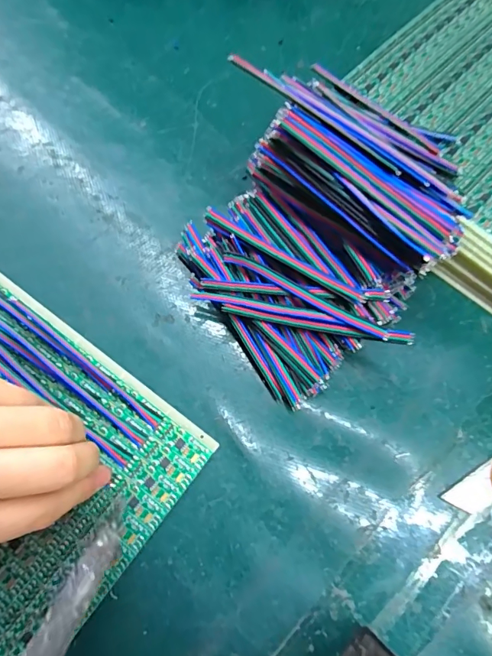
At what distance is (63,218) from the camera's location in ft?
0.907

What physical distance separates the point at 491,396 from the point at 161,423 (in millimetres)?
182

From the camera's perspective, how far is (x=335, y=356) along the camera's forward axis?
0.779 feet

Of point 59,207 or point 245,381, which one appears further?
point 59,207

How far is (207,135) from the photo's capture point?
0.977 ft

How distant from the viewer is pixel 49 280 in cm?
26.0

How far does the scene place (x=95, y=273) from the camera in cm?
26.3

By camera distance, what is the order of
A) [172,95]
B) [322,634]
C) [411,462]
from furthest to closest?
[172,95] > [411,462] > [322,634]

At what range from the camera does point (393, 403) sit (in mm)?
239

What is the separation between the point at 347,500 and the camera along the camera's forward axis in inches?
8.73

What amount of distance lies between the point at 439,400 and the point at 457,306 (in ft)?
0.198

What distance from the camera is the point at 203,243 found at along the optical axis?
25.4 cm

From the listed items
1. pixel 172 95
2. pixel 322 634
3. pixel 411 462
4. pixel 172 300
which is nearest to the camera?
pixel 322 634

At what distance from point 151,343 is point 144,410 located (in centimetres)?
3.8

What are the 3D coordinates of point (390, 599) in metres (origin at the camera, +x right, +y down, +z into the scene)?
(0.069, 0.131, 0.208)

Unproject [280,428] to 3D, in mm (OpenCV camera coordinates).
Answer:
(19, 54, 234)

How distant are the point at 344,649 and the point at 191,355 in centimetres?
16.1

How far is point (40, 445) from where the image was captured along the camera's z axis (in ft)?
0.571

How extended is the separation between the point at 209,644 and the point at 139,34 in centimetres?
37.9

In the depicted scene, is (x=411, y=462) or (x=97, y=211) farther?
(x=97, y=211)

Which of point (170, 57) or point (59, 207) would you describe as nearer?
point (59, 207)

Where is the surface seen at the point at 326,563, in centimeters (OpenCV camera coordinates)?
(3.9, 11.6, 21.2)

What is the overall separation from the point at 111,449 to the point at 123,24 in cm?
29.5
